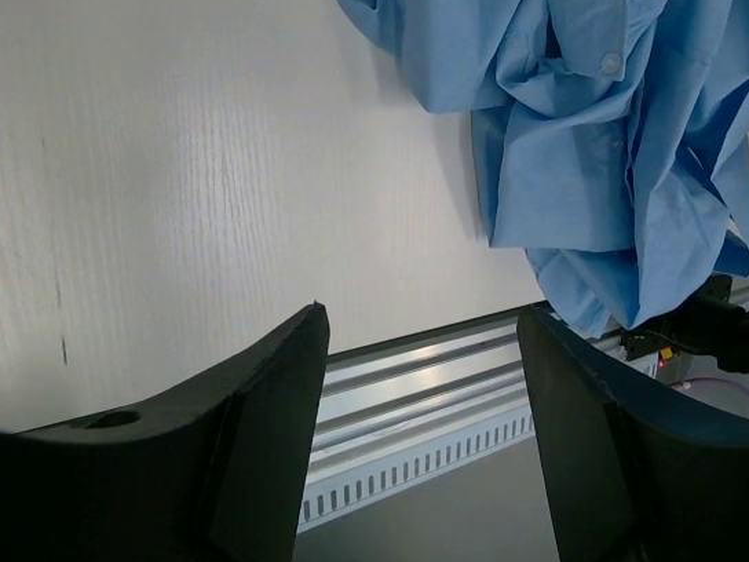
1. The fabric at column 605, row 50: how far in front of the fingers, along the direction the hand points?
21.0 centimeters
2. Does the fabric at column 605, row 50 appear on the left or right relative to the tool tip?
right
